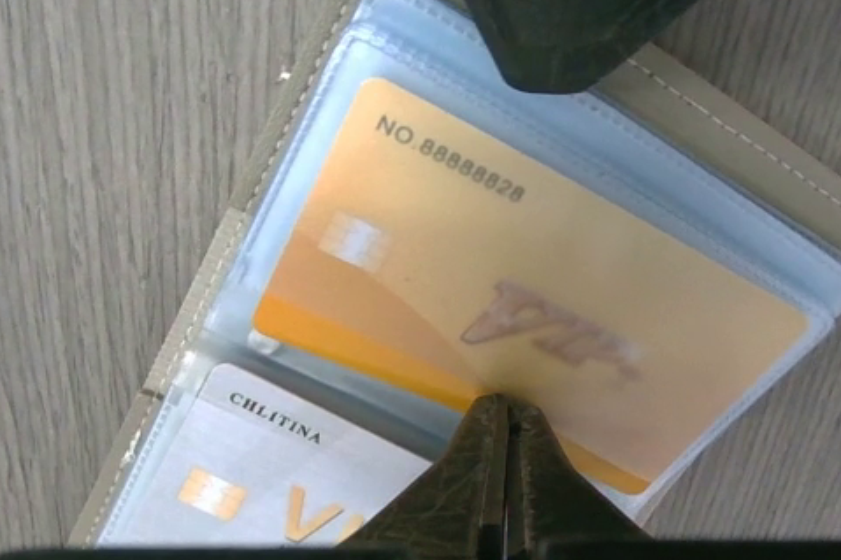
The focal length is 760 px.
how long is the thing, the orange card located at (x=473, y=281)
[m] 0.084 metres.
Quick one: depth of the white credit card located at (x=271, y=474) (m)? 0.143 metres.
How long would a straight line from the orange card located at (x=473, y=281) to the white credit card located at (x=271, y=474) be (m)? 0.055 metres.
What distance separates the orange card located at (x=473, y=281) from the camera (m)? 0.128 metres.
